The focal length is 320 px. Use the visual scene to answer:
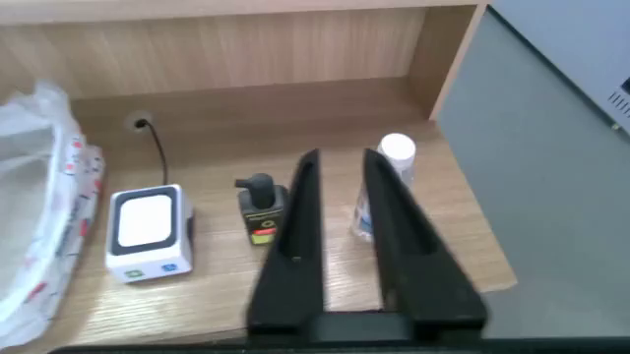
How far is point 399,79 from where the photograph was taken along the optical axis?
2.104 feet

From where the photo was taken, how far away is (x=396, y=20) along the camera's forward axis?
543mm
